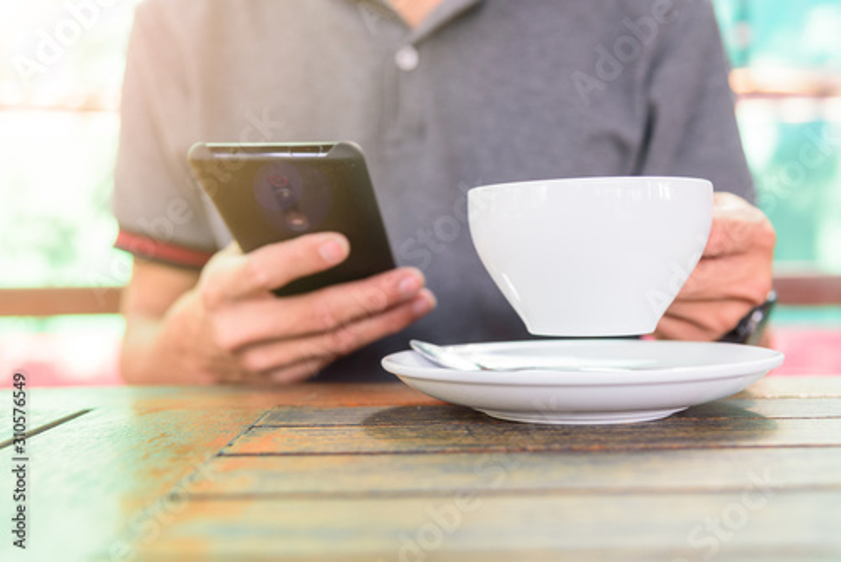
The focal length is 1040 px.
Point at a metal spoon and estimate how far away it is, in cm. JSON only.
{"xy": [473, 364], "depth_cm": 44.2}
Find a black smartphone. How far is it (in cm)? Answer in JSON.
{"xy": [296, 201], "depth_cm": 50.2}
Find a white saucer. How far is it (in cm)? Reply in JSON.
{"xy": [591, 377], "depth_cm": 35.9}
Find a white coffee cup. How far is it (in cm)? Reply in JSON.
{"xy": [591, 249], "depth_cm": 39.5}
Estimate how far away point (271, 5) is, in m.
0.74
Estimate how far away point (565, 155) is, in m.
0.73
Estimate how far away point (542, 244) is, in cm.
39.9
